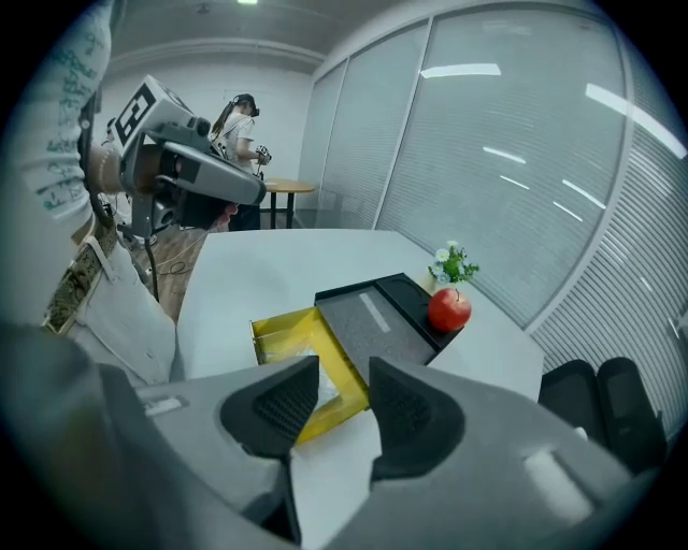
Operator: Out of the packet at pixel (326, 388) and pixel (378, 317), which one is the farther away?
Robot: pixel (378, 317)
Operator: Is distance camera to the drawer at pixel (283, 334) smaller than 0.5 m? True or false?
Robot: True
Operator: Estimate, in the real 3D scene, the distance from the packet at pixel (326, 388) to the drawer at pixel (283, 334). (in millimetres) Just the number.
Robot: 125
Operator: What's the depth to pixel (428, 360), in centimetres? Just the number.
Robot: 23.1
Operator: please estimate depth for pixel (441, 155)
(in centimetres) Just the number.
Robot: 66.6
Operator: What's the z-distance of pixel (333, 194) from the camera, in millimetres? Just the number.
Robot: 1641
